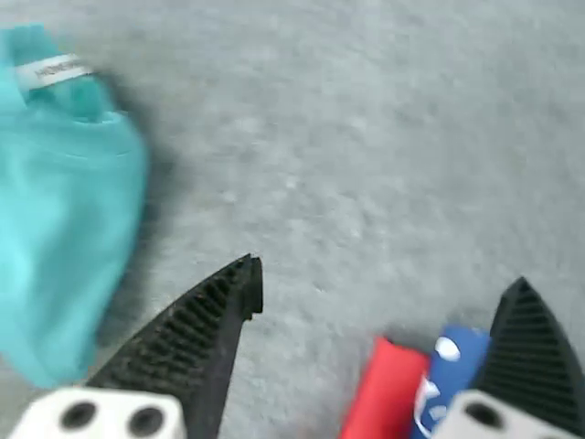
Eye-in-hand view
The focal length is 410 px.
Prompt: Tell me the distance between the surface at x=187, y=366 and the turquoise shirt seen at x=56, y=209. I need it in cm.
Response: 13.5

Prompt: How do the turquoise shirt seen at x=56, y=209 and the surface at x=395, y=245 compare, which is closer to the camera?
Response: turquoise shirt seen at x=56, y=209

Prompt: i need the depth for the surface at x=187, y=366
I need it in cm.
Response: 8.8

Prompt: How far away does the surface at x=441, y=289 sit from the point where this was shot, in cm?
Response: 24.6

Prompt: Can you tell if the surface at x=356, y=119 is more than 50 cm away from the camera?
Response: no

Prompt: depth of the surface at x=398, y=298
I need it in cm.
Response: 24.7

